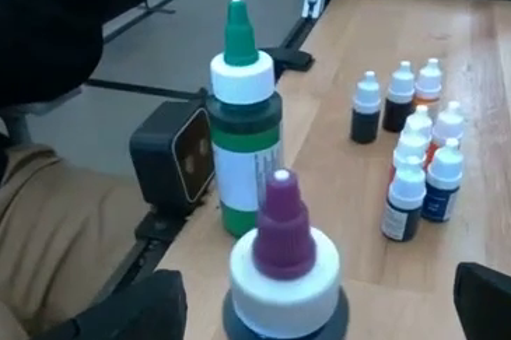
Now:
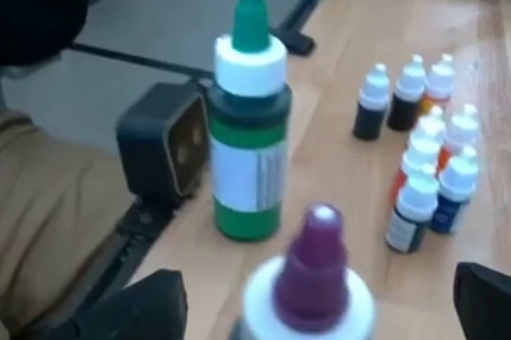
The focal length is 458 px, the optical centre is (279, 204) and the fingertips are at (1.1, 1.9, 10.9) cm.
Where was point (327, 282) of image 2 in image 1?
[292, 233]
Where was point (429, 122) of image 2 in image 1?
[414, 119]
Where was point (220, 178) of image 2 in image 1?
[223, 181]
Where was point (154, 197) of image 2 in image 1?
[167, 206]
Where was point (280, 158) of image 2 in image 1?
[276, 159]
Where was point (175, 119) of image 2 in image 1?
[180, 131]
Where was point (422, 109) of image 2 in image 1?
[411, 110]
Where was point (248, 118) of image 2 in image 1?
[243, 123]
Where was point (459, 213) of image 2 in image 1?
[451, 201]
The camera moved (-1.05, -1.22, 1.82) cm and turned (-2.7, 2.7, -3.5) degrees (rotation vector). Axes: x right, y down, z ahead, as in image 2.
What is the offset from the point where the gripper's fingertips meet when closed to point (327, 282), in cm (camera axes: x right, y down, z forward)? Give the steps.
In image 1: (292, 233)
Lens distortion: small
Without the rotation = (292, 233) rotated by (2.7, -2.7, 3.5) degrees = (269, 211)
Parallax in y = 211 - 282 = -71 px
Pixels from centre = 211 - 204 = 7 px
Depth = (focal length * move down - pixels from centre * move ahead) / parallax = (458 * (-1.22) - 7 * 1.82) / (-71) = (-558.76 - 12.74) / (-71) = -571.5 / (-71) = 8.0 cm
Right of the camera = (x - centre x) * depth / focal length = (327 - 279) * 8.0 / 458 = 0.8 cm
Down from the camera = (y - centre y) * depth / focal length = (282 - 204) * 8.0 / 458 = 1.4 cm
Offset = (right, down, depth) - fingertips = (0.8, 1.4, 8.0) - (1.1, 1.9, 10.9) = (-0.3, -0.5, -2.9) cm
Is that point where the fingertips would close? maybe
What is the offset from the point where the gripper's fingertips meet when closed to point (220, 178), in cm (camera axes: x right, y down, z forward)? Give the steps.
In image 1: (223, 181)
Lens distortion: small
Without the rotation = (223, 181) rotated by (2.7, -2.7, 3.5) degrees = (203, 155)
Parallax in y = 155 - 178 = -23 px
Pixels from centre = 155 - 204 = -49 px
Depth = (focal length * move down - pixels from centre * move ahead) / parallax = (458 * (-1.22) - (-49) * 1.82) / (-23) = (-558.76 - (-89.18)) / (-23) = -469.58 / (-23) = 20.4 cm
Right of the camera = (x - centre x) * depth / focal length = (220 - 279) * 20.4 / 458 = -2.6 cm
Down from the camera = (y - centre y) * depth / focal length = (178 - 204) * 20.4 / 458 = -1.2 cm
Offset = (right, down, depth) - fingertips = (-2.6, -1.2, 20.4) - (1.1, 1.9, 10.9) = (-3.7, -3.1, 9.5) cm
Is that point where the fingertips would close? no
